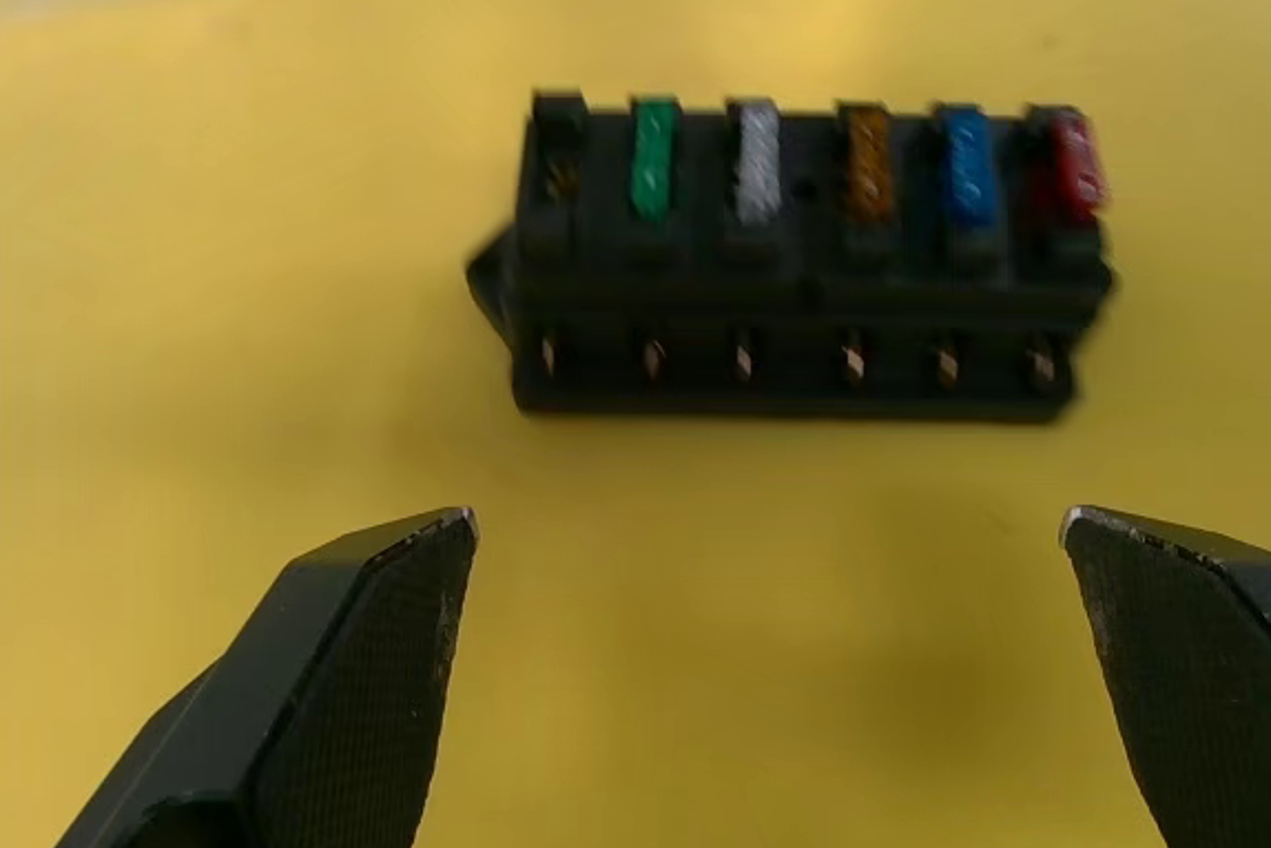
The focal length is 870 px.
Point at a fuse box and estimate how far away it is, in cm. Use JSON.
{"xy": [804, 271], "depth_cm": 12.7}
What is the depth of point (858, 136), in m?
0.13
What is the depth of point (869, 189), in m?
0.13
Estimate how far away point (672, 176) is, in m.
0.13
